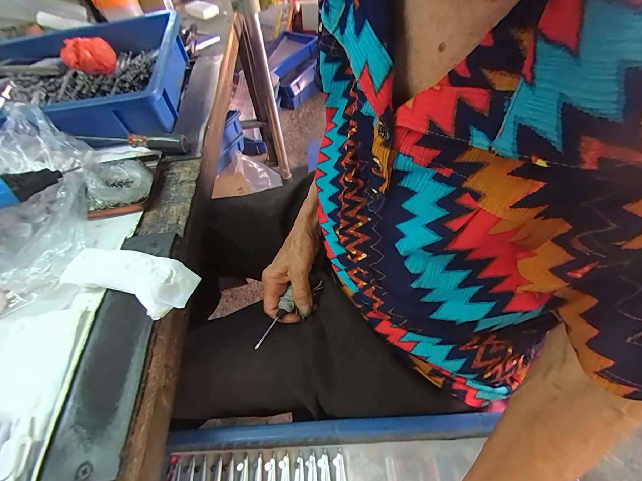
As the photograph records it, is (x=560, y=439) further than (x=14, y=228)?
No

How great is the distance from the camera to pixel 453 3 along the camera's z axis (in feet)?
0.450

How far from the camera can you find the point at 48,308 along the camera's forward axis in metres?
0.278

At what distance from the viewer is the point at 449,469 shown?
0.319 m

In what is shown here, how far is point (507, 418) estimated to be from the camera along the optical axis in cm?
23.6

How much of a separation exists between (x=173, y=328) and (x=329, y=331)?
16.2 cm

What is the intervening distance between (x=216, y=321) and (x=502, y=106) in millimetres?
337

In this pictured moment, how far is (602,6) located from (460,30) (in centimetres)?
6.3

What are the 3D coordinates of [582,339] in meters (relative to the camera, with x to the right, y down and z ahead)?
(0.163, 0.061, 0.178)

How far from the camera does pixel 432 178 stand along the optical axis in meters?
0.197

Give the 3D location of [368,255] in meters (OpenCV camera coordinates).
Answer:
(0.046, 0.014, 0.273)

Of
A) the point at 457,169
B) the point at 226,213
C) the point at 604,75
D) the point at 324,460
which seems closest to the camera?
the point at 604,75

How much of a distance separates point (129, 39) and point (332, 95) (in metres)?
0.517

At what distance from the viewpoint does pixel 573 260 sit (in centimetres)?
15.7

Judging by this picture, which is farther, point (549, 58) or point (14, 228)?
point (14, 228)

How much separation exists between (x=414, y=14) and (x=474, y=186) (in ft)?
0.335

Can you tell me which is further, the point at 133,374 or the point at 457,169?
the point at 133,374

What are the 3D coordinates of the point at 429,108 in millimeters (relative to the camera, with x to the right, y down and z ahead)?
(60, -73, 159)

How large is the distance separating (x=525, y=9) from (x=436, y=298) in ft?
0.610

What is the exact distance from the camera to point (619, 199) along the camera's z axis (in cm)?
13.3

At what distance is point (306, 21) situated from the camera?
2187mm

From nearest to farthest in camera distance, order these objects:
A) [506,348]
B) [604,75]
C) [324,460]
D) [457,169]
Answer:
[604,75] < [457,169] < [506,348] < [324,460]

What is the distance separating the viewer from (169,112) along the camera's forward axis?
43.2 centimetres
